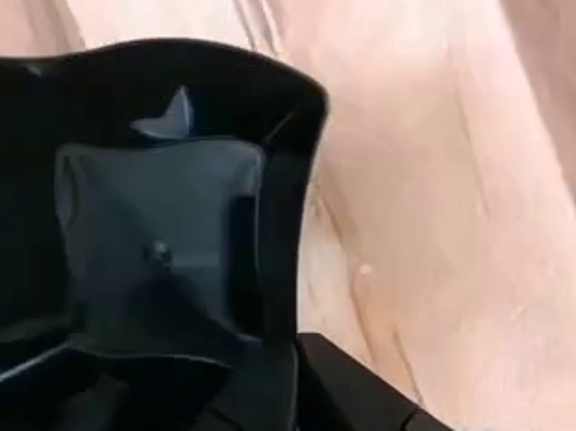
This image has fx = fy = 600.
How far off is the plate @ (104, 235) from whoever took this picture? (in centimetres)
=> 11.2
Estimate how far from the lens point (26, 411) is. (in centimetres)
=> 11.3
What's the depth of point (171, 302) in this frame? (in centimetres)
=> 11.2
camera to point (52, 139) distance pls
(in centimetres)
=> 11.2
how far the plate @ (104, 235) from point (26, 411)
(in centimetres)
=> 3.9
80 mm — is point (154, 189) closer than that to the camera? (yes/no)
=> No
